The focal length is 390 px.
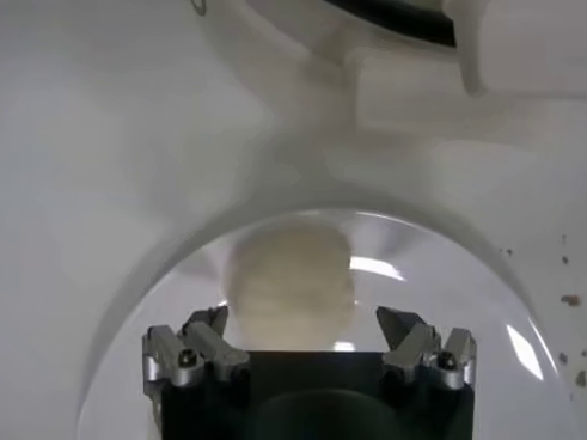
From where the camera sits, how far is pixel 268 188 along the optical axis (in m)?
0.279

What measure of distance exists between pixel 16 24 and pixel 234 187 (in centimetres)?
19.6

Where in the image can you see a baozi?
(289,280)

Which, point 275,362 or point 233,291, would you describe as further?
point 233,291

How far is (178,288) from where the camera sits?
240 millimetres

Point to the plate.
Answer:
[521,358]

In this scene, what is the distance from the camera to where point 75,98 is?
0.272 metres

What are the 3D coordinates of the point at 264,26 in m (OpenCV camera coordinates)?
(-0.022, -0.144, 0.292)

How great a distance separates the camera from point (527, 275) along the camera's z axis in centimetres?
29.2

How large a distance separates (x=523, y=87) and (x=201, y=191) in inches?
8.33

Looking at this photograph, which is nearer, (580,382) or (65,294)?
(65,294)

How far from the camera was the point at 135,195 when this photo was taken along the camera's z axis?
0.267 meters

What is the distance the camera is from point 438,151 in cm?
29.6

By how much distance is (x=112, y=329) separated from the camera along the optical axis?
10.02 inches

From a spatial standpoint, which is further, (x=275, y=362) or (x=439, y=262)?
(x=439, y=262)

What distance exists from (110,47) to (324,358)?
261mm

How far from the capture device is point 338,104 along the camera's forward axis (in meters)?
0.292

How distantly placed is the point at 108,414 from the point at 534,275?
1.004ft

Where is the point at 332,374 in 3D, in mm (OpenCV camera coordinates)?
(15, 59, 149)
